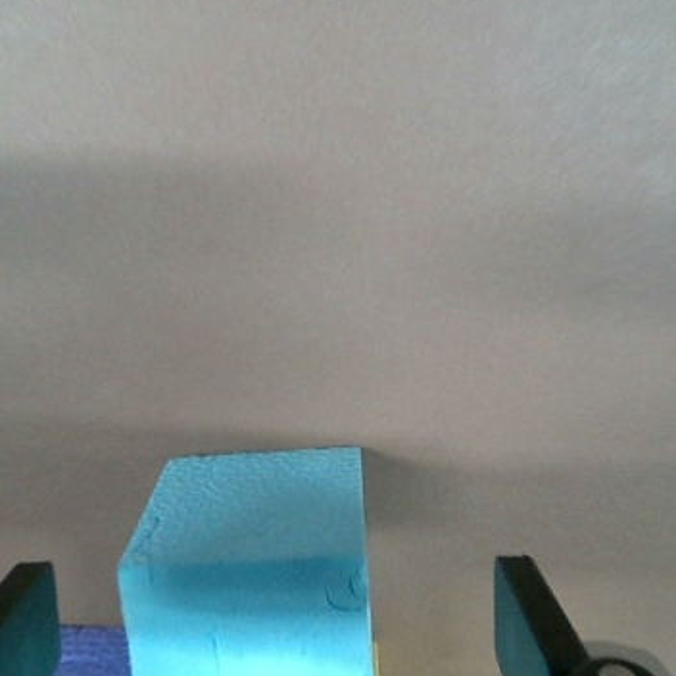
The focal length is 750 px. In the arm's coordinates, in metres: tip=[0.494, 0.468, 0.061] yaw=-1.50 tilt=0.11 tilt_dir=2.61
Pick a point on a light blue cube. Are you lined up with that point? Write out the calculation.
Light blue cube: at (256, 603)
Spot straight below the gripper: (283, 539)
Error right in the picture ~ -0.006 m
Error up in the picture ~ -0.012 m
Picture right, in the arm's axes = (cos(yaw), sin(yaw)) = (cos(-1.50), sin(-1.50)) = (0.071, -0.997)
Picture up, in the arm's axes = (-sin(yaw), cos(yaw)) = (0.997, 0.071)
Move = error right * picture right + error up * picture up = -0.006 * (0.071, -0.997) + (-0.012) * (0.997, 0.071) = (-0.012, 0.005) m
New position = tip + move = (0.494, 0.468) + (-0.012, 0.005) = (0.482, 0.473) m
Length of the move = sqrt((-0.012)**2 + 0.005**2) = 0.013 m
Lined up (within 0.02 m)? 0.013 < 0.02, so yes
